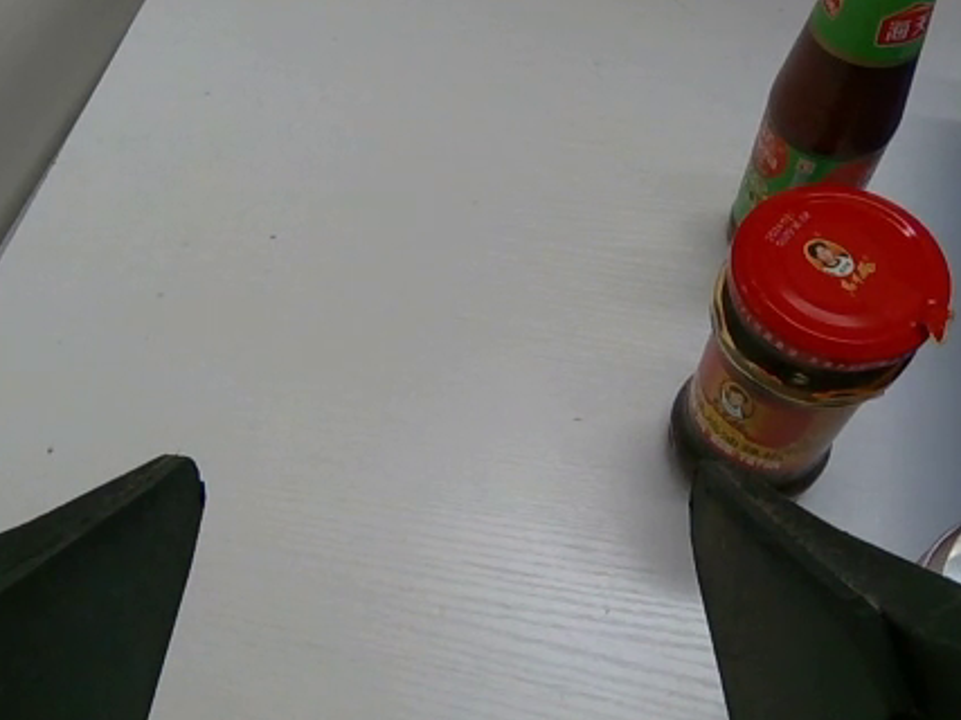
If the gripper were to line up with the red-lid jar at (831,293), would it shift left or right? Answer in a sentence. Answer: The lateral correction needed for the red-lid jar at (831,293) is to the right.
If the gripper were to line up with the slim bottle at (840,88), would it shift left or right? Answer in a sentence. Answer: The lateral correction needed for the slim bottle at (840,88) is to the right.
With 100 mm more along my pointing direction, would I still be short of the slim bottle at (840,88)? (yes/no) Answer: Yes.
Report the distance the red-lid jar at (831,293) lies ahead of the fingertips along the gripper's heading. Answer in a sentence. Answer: The along-axis distance from the fingertips to the red-lid jar at (831,293) works out to 10.4 cm.
